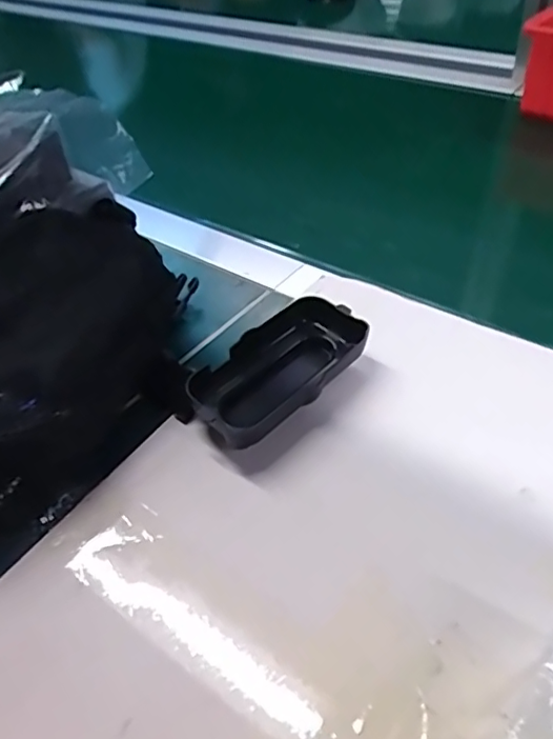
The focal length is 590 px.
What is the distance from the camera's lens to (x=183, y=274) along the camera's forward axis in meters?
0.411

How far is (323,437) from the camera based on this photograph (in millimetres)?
327

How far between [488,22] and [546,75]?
82.4 centimetres

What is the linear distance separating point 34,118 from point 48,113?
0.035 ft

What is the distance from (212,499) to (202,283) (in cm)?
17.3

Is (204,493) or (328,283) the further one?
(328,283)

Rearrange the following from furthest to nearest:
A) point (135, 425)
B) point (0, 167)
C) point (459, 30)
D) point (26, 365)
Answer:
1. point (459, 30)
2. point (0, 167)
3. point (135, 425)
4. point (26, 365)

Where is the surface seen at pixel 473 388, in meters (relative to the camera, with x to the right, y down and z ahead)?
(0.112, 0.011, 0.337)

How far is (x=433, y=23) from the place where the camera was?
1.173 metres

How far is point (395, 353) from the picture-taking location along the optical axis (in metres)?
0.355

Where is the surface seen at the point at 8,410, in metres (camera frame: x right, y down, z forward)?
(-0.131, 0.020, 0.290)

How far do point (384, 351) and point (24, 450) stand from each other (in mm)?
206

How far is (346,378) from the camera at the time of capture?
13.52 inches

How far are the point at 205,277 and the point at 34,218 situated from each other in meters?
0.116

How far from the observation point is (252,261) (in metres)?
0.624

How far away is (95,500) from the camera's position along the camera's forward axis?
303 millimetres

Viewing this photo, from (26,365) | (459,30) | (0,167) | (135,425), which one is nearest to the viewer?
(26,365)

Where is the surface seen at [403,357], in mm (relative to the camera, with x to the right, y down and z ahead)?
(76, -7, 354)

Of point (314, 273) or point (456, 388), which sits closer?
point (456, 388)

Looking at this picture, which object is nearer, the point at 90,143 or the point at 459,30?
the point at 90,143

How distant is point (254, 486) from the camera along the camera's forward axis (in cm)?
30.8

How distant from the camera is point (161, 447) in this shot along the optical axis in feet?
1.069

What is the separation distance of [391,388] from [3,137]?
0.963 ft
